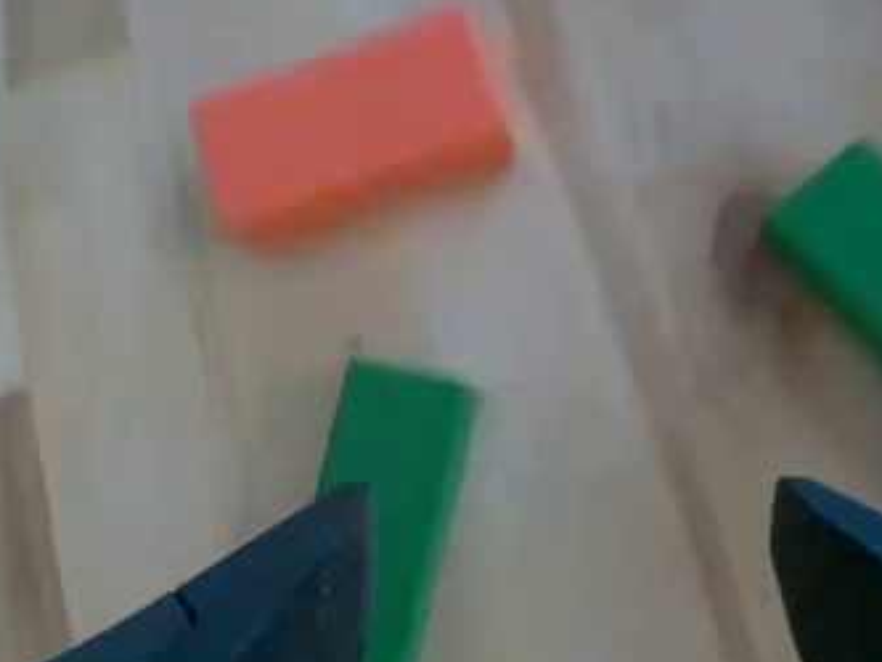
my fingertips and the green block near (406, 409): how far apart? Round it.
Approx. 6 centimetres
